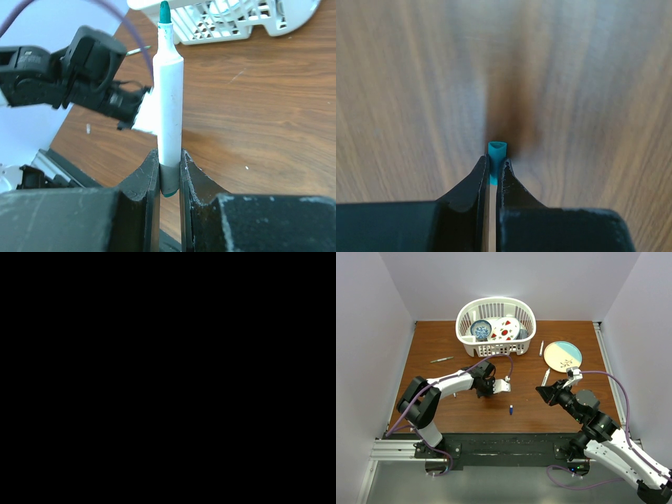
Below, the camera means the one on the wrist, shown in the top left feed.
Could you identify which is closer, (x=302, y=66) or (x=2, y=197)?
(x=2, y=197)

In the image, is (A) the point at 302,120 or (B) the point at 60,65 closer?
(B) the point at 60,65

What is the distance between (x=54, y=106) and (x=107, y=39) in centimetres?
12.2

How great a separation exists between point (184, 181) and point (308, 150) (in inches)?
11.56

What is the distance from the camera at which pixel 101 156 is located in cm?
55.1

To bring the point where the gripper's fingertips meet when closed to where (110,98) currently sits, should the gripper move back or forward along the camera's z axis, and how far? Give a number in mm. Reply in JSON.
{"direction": "forward", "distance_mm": 183}

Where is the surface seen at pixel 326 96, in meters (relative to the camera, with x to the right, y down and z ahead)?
(0.243, -0.052, 0.322)

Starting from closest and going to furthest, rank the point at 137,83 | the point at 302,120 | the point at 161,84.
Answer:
the point at 161,84 → the point at 302,120 → the point at 137,83

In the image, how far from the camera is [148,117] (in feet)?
1.084

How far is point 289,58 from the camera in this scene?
38.0 cm

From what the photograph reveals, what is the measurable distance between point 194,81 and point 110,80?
230 mm

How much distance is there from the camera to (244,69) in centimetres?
42.3

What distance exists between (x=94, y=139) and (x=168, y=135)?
54.7 centimetres

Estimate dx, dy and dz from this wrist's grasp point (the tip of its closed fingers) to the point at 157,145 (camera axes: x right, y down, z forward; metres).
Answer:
(-0.032, 0.018, 0.316)

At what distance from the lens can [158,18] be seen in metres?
0.460

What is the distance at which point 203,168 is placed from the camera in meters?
0.383

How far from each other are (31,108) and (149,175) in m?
0.761

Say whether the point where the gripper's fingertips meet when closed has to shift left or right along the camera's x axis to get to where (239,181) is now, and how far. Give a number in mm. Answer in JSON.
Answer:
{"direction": "right", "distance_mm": 113}

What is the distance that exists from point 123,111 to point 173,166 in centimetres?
25.2

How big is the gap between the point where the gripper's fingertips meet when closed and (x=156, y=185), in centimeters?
5.7

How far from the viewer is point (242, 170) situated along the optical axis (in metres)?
0.345

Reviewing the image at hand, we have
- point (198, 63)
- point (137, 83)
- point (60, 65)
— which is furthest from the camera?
point (137, 83)

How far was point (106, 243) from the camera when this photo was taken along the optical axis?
34 millimetres

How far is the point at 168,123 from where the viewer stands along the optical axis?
0.318 ft

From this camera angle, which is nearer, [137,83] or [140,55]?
[137,83]

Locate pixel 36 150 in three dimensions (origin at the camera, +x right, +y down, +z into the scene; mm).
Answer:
(-486, 74, 735)

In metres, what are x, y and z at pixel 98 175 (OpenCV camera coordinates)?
(-0.188, 0.119, 0.528)
